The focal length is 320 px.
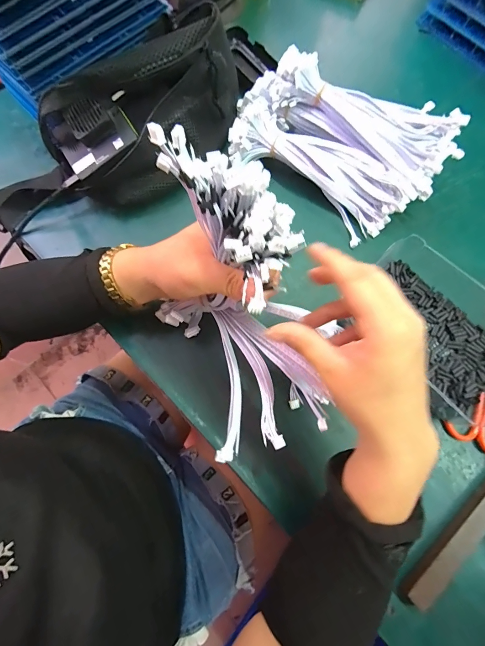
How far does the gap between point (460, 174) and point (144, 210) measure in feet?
1.375

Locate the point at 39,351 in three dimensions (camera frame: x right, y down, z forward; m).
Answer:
(-0.731, 0.101, 1.157)

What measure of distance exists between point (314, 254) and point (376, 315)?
0.195 feet

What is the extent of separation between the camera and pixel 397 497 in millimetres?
212

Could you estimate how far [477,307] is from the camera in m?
0.368

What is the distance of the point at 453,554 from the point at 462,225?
0.370 meters

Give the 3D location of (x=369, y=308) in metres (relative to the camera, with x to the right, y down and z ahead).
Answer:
(0.077, -0.009, 0.194)

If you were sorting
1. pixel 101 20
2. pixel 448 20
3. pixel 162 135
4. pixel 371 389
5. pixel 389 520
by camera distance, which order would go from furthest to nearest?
pixel 448 20 > pixel 101 20 > pixel 389 520 > pixel 371 389 > pixel 162 135

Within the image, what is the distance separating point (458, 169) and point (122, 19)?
44.5 centimetres

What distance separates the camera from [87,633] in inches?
6.94

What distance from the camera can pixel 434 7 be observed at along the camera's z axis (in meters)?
0.490

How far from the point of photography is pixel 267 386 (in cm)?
26.8

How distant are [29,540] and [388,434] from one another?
22.7 centimetres

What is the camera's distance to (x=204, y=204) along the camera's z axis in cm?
19.5

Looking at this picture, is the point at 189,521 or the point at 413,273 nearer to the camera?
the point at 413,273

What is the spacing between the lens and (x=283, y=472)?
31.2 centimetres

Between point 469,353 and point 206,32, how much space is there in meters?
0.434

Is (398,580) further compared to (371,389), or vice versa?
(398,580)

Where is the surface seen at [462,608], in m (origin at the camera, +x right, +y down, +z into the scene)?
(0.197, 0.256, 0.287)

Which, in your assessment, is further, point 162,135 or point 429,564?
point 429,564

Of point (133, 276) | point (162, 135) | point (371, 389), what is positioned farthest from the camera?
point (133, 276)

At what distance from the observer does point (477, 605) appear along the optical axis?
0.288m

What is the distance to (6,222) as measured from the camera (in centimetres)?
39.2
